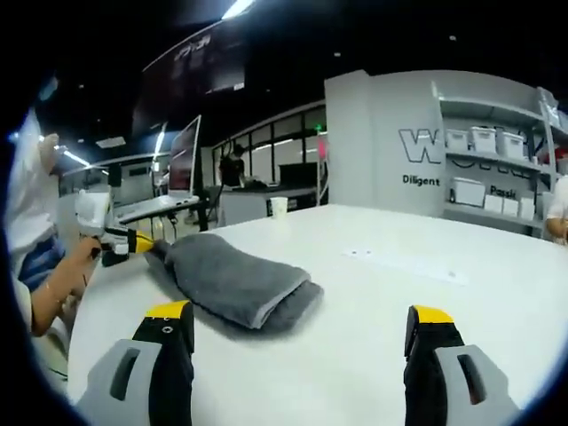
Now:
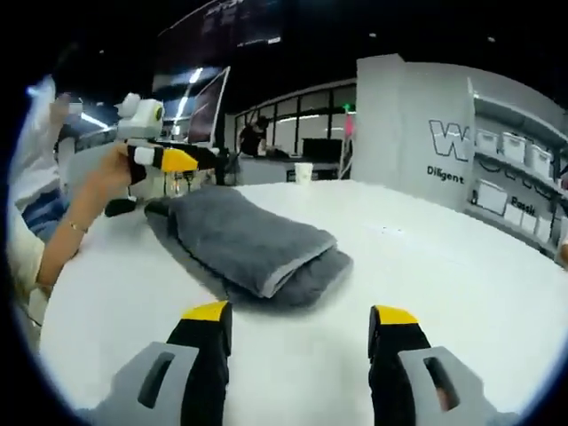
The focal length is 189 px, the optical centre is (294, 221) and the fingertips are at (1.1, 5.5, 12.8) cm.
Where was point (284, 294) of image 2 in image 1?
[269, 324]
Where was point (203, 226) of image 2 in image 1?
[198, 275]
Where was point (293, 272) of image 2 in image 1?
[275, 306]
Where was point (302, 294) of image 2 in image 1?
[282, 322]
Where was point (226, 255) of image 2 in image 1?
[221, 299]
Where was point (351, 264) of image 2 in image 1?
[321, 293]
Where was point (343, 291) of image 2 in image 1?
[316, 316]
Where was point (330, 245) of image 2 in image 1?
[303, 280]
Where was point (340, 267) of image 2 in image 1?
[311, 297]
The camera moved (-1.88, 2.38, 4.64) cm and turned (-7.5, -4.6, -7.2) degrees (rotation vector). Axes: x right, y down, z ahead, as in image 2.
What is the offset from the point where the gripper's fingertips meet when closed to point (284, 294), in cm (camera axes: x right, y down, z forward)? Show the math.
In image 1: (269, 324)
Lens distortion: too large to triangulate
Depth: about 16.3 cm
Right of the camera: about -0.9 cm
Down from the camera: about 6.7 cm
From the fingertips = (right, down, depth) - fingertips = (-0.9, 6.7, 16.3) - (1.1, 5.5, 12.8) = (-2.0, 1.2, 3.5) cm
Is that point where the fingertips would close? no
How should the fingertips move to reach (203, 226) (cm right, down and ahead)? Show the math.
In image 1: (198, 275)
Lens distortion: too large to triangulate
Depth: about 21.6 cm
Right of the camera: about -11.3 cm
Down from the camera: about 0.7 cm
From the fingertips = (right, down, depth) - fingertips = (-11.3, 0.7, 21.6) - (1.1, 5.5, 12.8) = (-12.4, -4.8, 8.8) cm
Is that point where the fingertips would close? no
